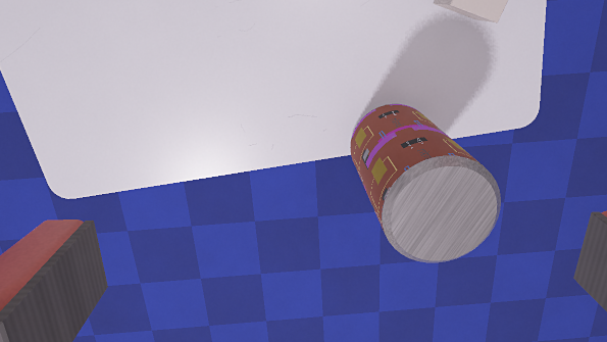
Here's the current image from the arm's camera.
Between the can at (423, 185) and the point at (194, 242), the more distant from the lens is the point at (194, 242).
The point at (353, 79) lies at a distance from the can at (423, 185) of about 12.8 centimetres.
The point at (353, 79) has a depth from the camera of 32.5 centimetres.
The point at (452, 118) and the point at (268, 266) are 20.1 centimetres apart.
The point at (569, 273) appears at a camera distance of 40.8 centimetres.
